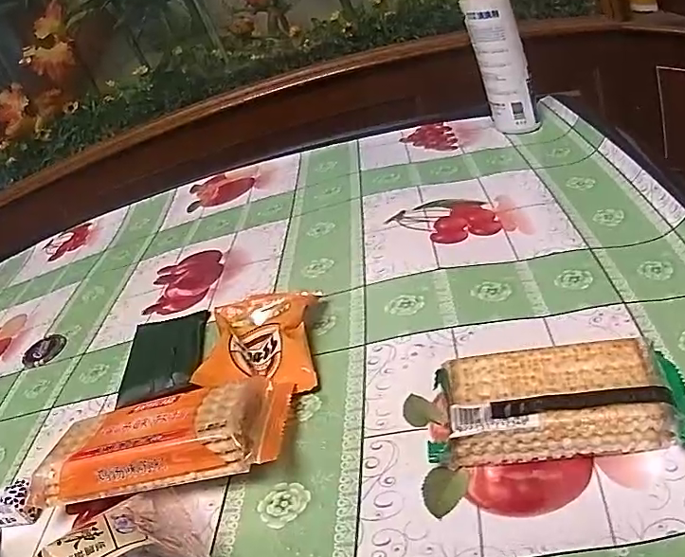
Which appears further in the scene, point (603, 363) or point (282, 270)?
point (282, 270)

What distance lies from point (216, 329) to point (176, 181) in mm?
1022

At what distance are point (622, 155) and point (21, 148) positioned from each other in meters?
1.33

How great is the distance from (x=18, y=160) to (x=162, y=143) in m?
0.39

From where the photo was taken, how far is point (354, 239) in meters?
0.41

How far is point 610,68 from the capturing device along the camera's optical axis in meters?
1.17

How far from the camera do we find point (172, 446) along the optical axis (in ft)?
0.73

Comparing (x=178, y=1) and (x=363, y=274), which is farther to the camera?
(x=178, y=1)

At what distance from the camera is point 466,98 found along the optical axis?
1223mm

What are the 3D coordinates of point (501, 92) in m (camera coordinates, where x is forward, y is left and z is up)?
(0.509, -0.151, 0.176)

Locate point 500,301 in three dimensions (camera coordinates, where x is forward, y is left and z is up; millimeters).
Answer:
(307, -85, -9)

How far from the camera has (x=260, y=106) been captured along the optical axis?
4.012ft

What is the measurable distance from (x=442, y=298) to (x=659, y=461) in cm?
15.2

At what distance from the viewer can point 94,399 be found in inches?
12.71

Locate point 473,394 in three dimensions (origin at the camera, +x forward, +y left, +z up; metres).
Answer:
(0.224, -0.052, -0.043)

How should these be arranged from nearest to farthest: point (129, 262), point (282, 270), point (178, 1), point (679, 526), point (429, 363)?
point (679, 526) < point (429, 363) < point (282, 270) < point (129, 262) < point (178, 1)

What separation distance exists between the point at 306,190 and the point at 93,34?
3.185ft

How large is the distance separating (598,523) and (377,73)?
1139 millimetres

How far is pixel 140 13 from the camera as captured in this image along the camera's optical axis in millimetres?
1183

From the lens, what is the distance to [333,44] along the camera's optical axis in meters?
1.21

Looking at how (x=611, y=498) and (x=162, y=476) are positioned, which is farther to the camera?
(x=162, y=476)

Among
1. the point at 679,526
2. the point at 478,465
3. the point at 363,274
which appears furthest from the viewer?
the point at 363,274

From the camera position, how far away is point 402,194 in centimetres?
45.2
